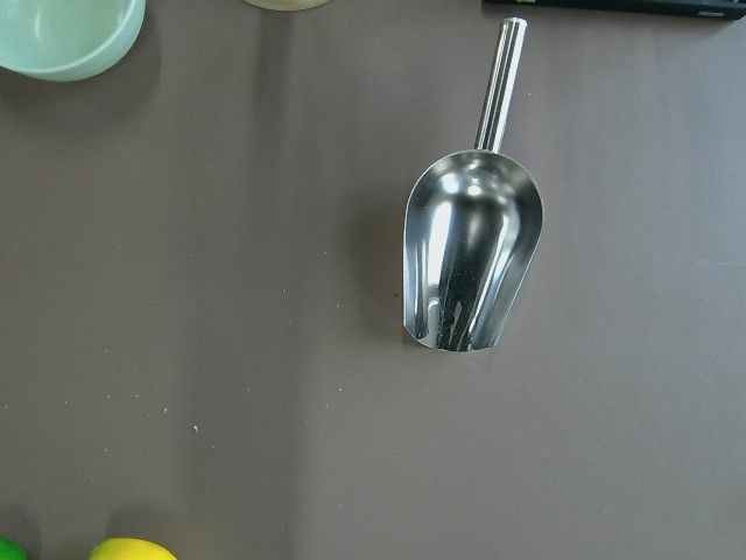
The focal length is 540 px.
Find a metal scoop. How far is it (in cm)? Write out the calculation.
Position in the image: (474, 212)
Opposite edges: (425, 170), (540, 199)
Span in pixels = √((540 − 425)² + (199 − 170)²) = 119 px
Actual span ≈ 8.1 cm
Distance = focal length × actual span / span in pixels = 540 × 8.1 / 119 = 36.8 cm
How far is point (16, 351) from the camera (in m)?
0.414
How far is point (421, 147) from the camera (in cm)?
42.2
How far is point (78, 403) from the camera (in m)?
0.411
